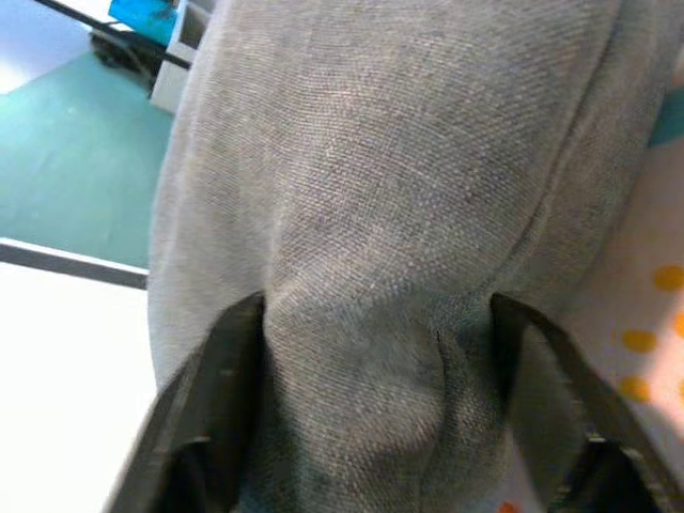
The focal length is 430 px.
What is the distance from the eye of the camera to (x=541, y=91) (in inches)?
2.88

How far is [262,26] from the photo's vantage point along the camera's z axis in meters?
0.119

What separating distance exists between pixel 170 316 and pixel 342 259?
0.342ft

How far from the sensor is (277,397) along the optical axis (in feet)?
0.272

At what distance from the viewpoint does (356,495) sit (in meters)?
0.076

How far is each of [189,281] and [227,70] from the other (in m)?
0.068

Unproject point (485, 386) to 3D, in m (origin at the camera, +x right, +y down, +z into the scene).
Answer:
(0.032, 0.030, 0.095)

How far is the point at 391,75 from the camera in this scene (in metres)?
0.081

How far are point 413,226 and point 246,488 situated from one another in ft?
0.193

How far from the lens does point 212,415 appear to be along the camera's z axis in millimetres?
68

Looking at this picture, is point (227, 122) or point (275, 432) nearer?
point (275, 432)

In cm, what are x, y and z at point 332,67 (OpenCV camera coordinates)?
(-0.2, -3.9, 9.3)

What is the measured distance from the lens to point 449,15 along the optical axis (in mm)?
76

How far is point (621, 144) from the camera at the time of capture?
0.287ft

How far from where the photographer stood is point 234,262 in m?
0.127

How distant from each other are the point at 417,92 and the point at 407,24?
1.5cm

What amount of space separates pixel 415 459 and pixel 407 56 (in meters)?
0.074

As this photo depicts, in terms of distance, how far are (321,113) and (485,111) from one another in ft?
0.113

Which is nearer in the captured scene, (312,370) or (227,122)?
(312,370)

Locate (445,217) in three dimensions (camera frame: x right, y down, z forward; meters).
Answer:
(0.019, -0.006, 0.078)

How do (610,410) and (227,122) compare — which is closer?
(610,410)
